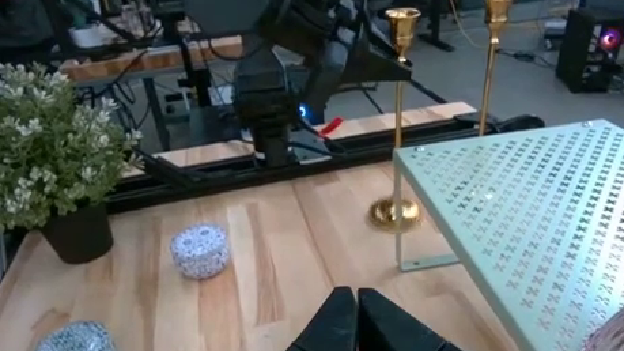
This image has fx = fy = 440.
In terms of the image's left and right, which way does the gold candlestick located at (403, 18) go to reach the lilac patterned round cup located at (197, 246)?

Left

Can you confirm whether the lilac patterned round cup is narrower than 9 cm? (Y/N)

Y

On screen, relative to the lilac patterned round cup, is the gold candlestick up or down?

Up

